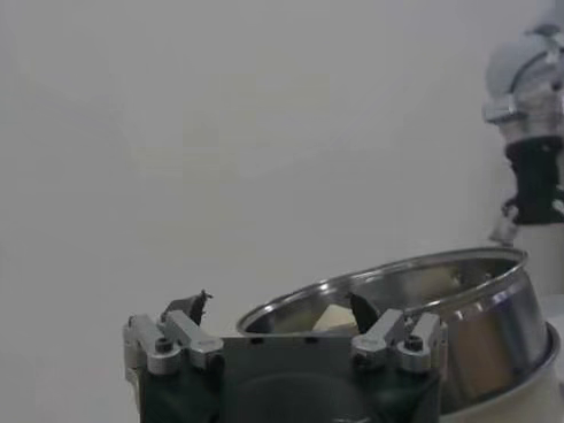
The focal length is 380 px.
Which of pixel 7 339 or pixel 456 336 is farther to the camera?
pixel 7 339

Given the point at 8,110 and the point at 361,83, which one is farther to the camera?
the point at 361,83

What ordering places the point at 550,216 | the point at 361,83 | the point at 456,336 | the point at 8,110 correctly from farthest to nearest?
the point at 361,83 > the point at 8,110 > the point at 550,216 > the point at 456,336

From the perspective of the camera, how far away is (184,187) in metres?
0.682

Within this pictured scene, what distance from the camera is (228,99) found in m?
0.732

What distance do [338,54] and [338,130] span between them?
0.169 meters

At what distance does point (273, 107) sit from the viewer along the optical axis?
2.514ft

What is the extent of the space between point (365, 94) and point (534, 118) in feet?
1.289

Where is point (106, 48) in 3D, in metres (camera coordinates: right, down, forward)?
(-0.314, -0.290, 0.657)

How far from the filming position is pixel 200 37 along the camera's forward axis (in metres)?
0.722

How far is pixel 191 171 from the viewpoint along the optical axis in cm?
69.0

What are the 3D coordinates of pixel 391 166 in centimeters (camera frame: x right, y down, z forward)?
(24.1, -10.0, 86.2)

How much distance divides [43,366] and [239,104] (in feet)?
1.866

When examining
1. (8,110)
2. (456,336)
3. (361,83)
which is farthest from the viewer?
(361,83)

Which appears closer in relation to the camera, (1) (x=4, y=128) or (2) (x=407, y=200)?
(1) (x=4, y=128)

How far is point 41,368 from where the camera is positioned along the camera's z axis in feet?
1.868

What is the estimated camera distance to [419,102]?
35.91 inches

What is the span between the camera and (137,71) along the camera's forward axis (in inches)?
26.49

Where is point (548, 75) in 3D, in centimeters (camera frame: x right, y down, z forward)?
(32.8, -16.7, 48.9)

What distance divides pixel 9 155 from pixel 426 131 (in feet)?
2.790

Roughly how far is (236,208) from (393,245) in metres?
0.357

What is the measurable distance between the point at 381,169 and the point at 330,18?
1.136 ft

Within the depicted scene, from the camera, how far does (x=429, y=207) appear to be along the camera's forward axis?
882 millimetres
